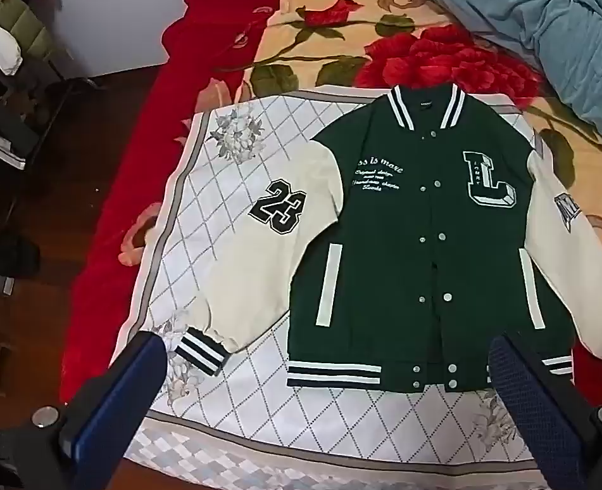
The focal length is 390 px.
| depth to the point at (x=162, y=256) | 29.1 inches |
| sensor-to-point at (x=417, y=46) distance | 34.5 inches |
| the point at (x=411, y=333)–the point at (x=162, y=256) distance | 19.2 inches |
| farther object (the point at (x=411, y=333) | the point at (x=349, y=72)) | the point at (x=349, y=72) |
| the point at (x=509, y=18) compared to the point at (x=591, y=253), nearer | the point at (x=591, y=253) |
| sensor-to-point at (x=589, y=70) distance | 24.8 inches |
